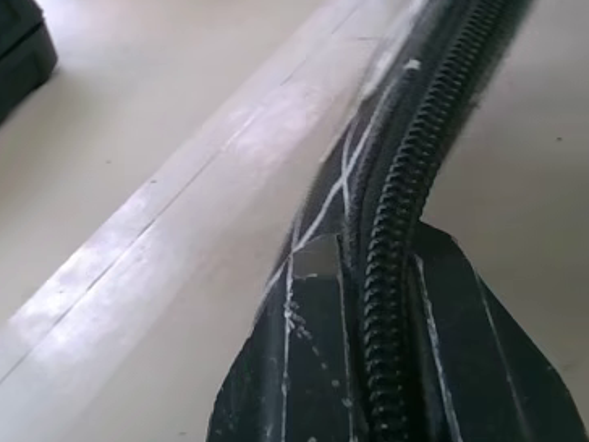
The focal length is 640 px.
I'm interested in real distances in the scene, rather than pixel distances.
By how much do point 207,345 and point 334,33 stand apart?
17.9 cm

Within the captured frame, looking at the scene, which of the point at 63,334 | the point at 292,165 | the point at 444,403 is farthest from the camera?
the point at 292,165

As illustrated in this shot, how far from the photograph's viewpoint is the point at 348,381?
62 mm

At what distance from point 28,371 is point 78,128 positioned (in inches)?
5.40

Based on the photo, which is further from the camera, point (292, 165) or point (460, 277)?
point (292, 165)

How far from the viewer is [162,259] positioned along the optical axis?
0.680ft

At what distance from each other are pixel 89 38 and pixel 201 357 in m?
0.252

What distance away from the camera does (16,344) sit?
0.193m

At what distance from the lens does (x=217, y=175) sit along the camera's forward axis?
0.236 meters

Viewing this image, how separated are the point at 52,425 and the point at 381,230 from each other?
0.129 meters

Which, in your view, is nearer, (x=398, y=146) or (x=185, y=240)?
(x=398, y=146)

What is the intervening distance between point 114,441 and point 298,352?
0.114 metres

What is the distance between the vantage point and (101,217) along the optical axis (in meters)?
0.232

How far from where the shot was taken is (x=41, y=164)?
0.273m

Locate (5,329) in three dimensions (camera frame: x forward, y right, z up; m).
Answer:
(0.199, -0.088, -0.033)

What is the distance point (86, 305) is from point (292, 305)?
14.5 centimetres

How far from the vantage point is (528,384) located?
6.3 cm

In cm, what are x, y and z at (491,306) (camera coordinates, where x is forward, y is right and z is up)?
(7.0, 2.2, -0.9)

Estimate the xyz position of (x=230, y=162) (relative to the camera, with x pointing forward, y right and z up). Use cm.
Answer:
(24.0, -2.3, 2.1)

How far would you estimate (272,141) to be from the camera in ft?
0.801

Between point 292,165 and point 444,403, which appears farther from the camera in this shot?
point 292,165

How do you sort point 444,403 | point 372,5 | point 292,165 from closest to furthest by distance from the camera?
point 444,403, point 292,165, point 372,5

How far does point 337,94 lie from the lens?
0.851ft
